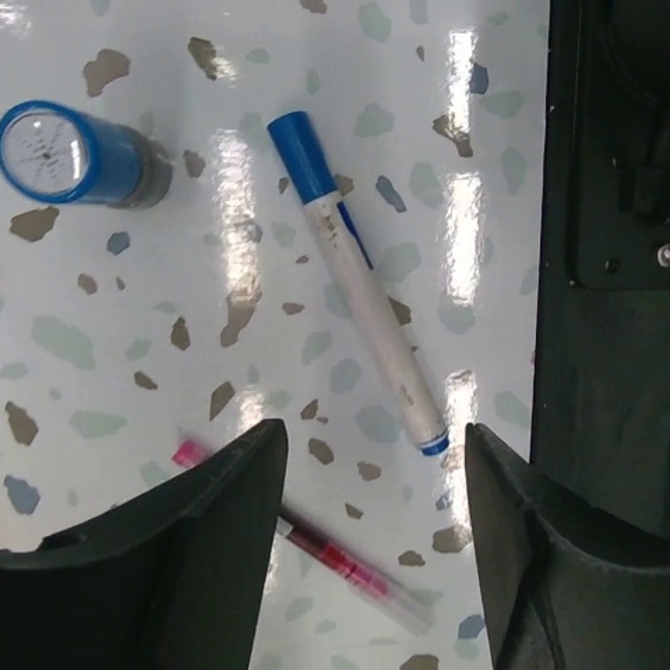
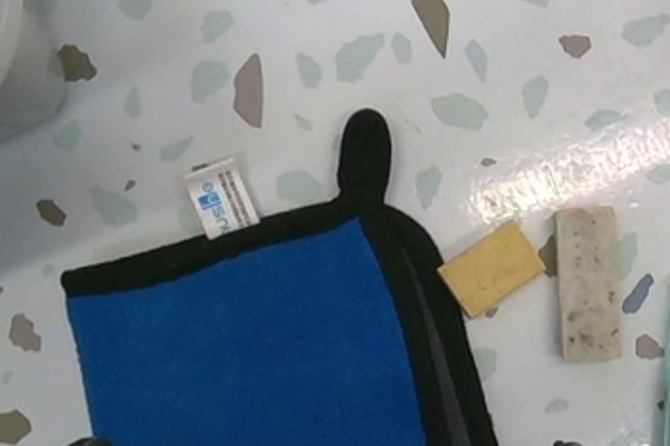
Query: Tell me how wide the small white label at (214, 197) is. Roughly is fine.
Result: The small white label at (214, 197) is roughly 20 millimetres across.
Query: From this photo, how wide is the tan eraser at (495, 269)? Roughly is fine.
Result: From the image, the width of the tan eraser at (495, 269) is estimated at 22 millimetres.
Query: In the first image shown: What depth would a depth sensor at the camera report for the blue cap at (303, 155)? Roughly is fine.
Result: Relative to the camera, the blue cap at (303, 155) sits at a depth of 197 millimetres.
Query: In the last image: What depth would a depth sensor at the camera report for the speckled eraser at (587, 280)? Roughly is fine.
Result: The distance from the camera to the speckled eraser at (587, 280) is 262 millimetres.
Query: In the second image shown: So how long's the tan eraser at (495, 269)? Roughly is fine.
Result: The physical length of the tan eraser at (495, 269) comes to roughly 32 millimetres.
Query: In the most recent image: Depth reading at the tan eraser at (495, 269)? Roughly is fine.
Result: The camera is separated from the tan eraser at (495, 269) by 263 millimetres.
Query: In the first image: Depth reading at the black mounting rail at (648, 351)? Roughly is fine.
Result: The distance from the camera to the black mounting rail at (648, 351) is 235 millimetres.
